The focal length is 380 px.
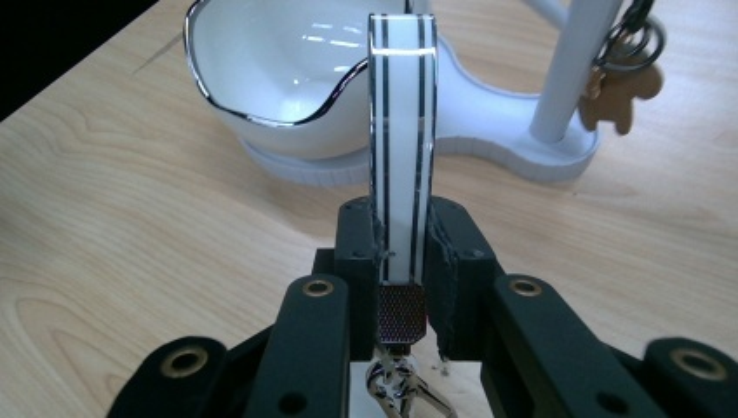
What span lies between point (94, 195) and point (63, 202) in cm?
2.3

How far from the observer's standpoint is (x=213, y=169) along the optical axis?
0.26 metres

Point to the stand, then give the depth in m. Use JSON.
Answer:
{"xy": [530, 147], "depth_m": 0.221}

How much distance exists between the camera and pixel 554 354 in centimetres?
5.5

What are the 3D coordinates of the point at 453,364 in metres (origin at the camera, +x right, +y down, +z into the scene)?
(0.040, 0.073, 0.177)

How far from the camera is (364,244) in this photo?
82 millimetres

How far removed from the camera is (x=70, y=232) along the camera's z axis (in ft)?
0.82

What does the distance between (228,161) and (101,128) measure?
129 mm

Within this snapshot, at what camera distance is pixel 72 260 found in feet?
0.78

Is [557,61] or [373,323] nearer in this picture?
[373,323]

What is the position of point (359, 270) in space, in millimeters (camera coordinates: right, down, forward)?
(-2, 13, 77)

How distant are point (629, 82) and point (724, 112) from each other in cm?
11.2

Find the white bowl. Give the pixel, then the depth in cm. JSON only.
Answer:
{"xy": [281, 72], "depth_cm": 25.8}

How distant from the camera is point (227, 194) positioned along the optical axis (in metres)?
0.25

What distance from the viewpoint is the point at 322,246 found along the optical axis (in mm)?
220

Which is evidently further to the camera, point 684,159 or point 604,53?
point 684,159

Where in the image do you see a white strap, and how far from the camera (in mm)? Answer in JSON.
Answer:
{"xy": [401, 131], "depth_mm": 87}

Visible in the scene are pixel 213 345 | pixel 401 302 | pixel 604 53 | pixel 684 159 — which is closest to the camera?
pixel 213 345

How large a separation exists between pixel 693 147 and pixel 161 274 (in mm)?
325

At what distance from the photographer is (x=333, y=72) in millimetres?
249

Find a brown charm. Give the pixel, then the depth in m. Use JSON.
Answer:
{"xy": [620, 98], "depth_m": 0.186}
